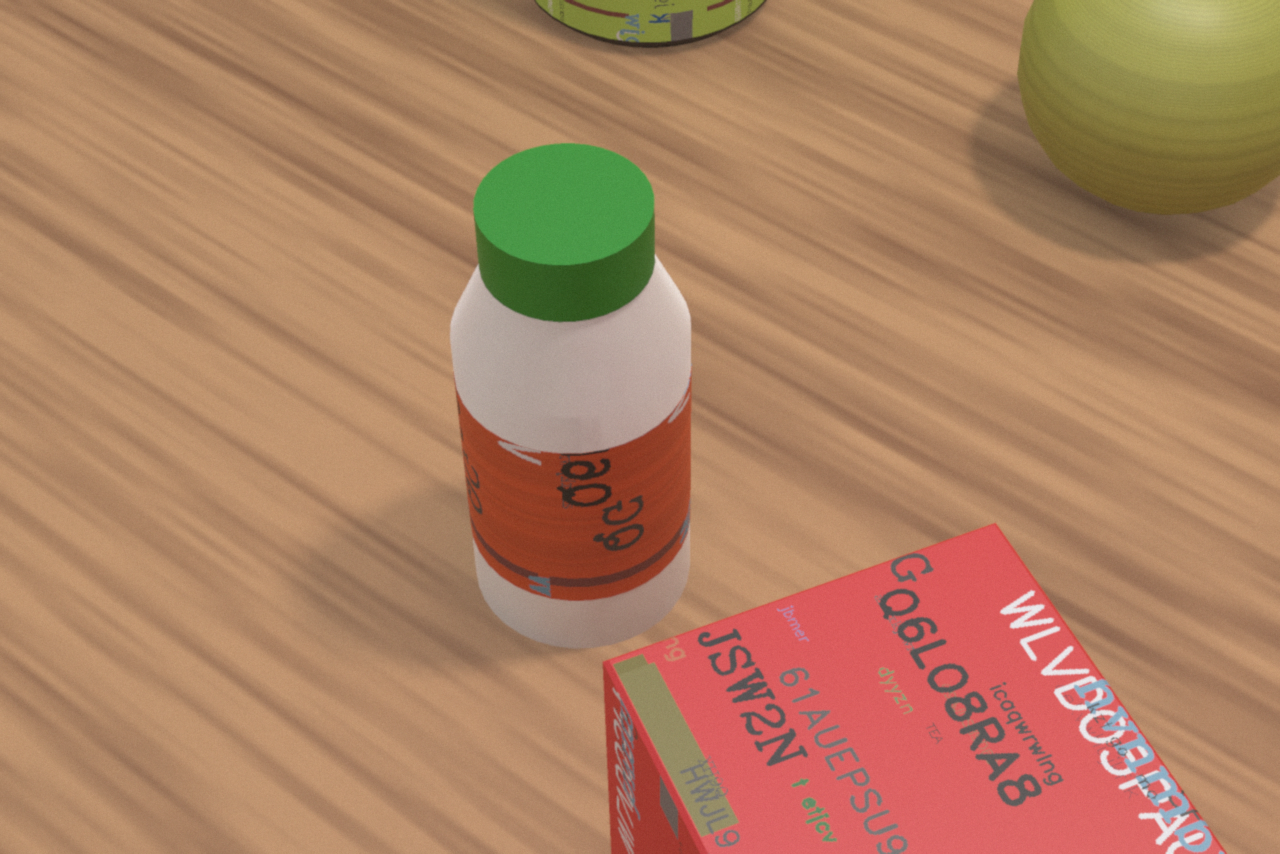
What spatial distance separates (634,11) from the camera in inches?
20.46

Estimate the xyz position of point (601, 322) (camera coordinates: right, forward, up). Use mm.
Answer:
(-6, 355, 17)

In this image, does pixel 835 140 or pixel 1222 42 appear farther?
pixel 835 140

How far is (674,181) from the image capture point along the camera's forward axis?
499 millimetres

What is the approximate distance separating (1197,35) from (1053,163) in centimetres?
5.0

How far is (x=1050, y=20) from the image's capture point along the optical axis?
462mm

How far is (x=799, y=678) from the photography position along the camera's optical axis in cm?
31.0

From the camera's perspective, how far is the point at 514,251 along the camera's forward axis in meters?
0.345

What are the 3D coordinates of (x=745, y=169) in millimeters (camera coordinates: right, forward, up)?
(25, 502, 60)

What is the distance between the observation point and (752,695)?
0.308 m

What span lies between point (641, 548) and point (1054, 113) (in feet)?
0.479

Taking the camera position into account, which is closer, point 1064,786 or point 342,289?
point 1064,786

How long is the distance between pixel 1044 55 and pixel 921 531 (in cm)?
11.2

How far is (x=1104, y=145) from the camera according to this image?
0.458 m

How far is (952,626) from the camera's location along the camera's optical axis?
0.316m

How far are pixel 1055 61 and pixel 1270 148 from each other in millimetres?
49
